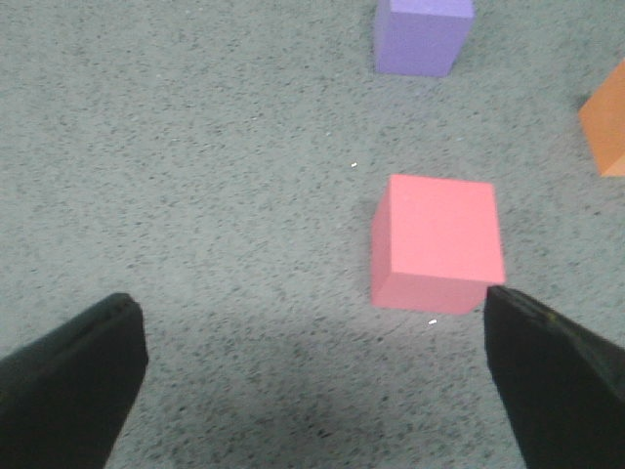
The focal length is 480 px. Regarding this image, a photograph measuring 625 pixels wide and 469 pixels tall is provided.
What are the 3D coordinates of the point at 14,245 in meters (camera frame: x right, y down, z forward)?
(-0.187, 0.021, 0.302)

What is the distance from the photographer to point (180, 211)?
0.322 m

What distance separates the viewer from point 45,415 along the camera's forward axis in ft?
0.223

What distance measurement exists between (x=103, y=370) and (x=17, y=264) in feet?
0.853

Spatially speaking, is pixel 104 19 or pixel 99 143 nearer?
pixel 99 143

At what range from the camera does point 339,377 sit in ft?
0.914

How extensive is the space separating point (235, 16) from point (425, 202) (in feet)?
0.841

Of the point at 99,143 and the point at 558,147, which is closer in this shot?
the point at 99,143

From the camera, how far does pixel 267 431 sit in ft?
0.862

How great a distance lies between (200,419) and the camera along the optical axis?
0.862ft

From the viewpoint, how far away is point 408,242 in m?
0.256

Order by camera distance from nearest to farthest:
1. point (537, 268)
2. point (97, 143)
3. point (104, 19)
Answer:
point (537, 268)
point (97, 143)
point (104, 19)

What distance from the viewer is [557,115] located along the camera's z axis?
1.274ft

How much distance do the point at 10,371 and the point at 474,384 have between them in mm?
267

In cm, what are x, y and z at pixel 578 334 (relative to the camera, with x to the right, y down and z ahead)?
(4.1, 1.9, 7.5)

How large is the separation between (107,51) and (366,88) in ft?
0.686

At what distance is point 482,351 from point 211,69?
0.938 feet

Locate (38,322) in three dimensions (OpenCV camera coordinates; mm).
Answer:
(-160, 64, 281)

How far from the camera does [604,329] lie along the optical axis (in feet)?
1.002

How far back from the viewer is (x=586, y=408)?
0.070 meters

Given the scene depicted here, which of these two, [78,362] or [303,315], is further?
[303,315]

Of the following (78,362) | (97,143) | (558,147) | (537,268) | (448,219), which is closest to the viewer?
(78,362)
